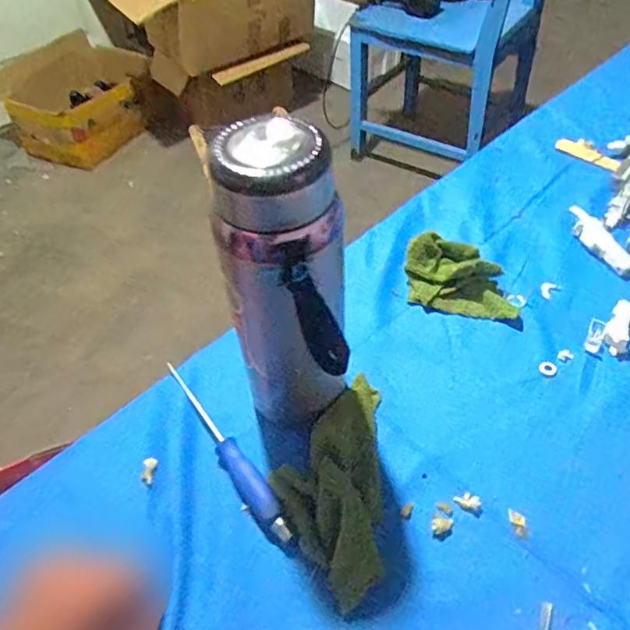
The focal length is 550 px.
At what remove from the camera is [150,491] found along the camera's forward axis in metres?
0.409

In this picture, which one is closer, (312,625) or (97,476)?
(312,625)

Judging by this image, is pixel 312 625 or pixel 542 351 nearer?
pixel 312 625

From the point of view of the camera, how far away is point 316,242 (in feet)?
1.016

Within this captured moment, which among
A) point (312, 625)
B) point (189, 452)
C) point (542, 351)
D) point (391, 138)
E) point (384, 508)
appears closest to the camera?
point (312, 625)

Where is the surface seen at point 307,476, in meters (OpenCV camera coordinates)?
(-0.005, 0.115, 0.390)

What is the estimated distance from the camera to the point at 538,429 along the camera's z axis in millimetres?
440

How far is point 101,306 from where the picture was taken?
1.437m

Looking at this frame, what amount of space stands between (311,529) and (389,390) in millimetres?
137

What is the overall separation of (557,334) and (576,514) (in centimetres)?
16.8

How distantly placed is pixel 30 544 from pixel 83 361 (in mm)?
1073

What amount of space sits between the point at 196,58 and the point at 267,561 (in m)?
1.560

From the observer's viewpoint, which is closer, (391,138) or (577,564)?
(577,564)

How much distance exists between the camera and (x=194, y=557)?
380 mm

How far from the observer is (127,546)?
38.0 cm

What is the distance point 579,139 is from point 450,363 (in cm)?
39.6

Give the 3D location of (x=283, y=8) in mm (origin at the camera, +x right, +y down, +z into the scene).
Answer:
(-97, -941, 1682)

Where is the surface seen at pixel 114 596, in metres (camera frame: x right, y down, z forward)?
(-0.122, 0.171, 0.333)

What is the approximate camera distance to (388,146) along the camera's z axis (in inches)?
70.92

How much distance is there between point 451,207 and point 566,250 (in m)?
0.132

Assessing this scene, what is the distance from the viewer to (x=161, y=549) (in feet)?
1.249

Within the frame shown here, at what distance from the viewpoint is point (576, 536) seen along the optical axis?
37.8cm

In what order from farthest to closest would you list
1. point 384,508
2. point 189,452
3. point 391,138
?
point 391,138, point 189,452, point 384,508
